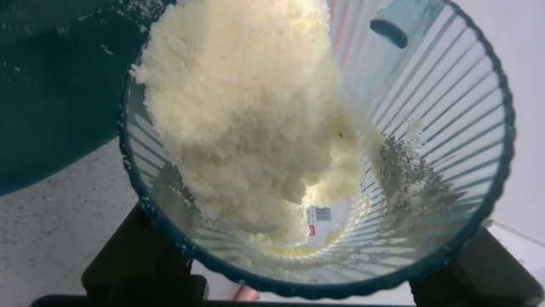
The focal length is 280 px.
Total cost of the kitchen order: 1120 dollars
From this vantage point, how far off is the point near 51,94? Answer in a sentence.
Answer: It's about 0.148 meters away.
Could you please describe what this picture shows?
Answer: The picture looks down at a clear, ribbed glass bowl holding a clump of pale cream-coloured powder, with a dark green object on the left and a speckled grey surface below.
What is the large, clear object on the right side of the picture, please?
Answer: It is a clear glass bowl with a ribbed pattern.
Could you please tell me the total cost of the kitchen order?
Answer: The total cost of the kitchen order is 1120 dollars.
